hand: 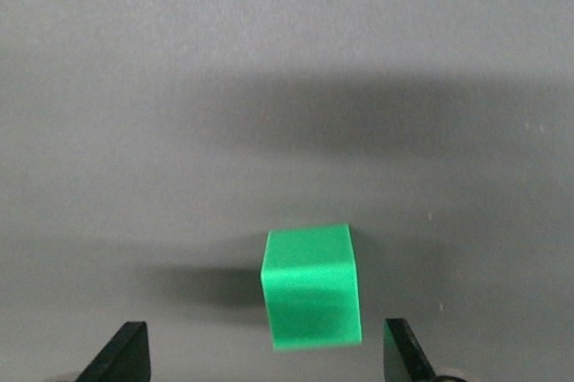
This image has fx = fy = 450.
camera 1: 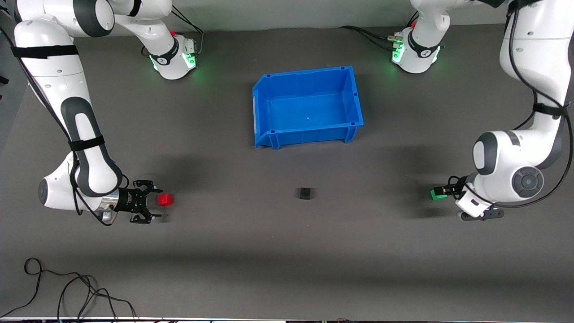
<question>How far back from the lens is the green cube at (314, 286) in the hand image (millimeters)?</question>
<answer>~164mm</answer>
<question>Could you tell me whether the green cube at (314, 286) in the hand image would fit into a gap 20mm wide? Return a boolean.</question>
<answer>False</answer>
